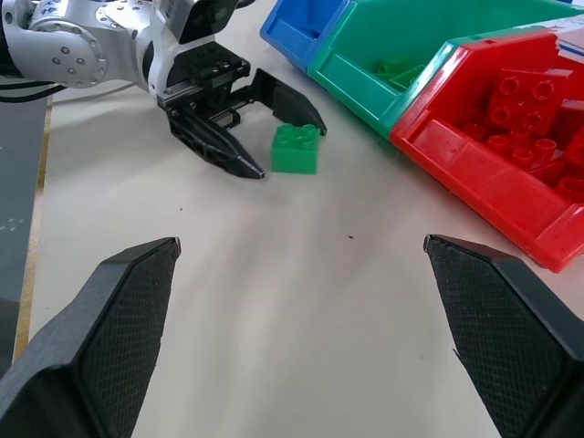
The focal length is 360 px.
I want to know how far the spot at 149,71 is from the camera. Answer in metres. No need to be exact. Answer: 0.26 metres.
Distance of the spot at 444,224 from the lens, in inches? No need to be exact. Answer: 9 inches.
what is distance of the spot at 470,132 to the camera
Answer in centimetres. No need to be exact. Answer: 22 centimetres.
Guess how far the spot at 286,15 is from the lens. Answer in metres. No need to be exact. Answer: 0.37 metres.
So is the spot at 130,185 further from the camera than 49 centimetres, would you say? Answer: No.
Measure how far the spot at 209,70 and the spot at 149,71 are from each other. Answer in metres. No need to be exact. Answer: 0.06 metres.
